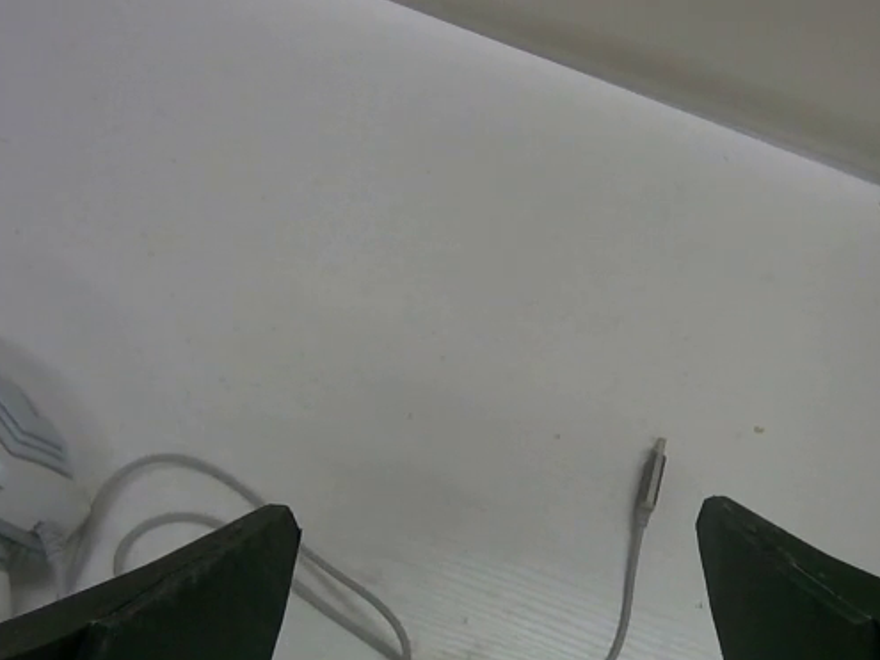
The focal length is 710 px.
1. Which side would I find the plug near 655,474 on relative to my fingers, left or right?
right
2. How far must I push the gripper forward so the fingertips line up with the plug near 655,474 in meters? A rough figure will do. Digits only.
0.16
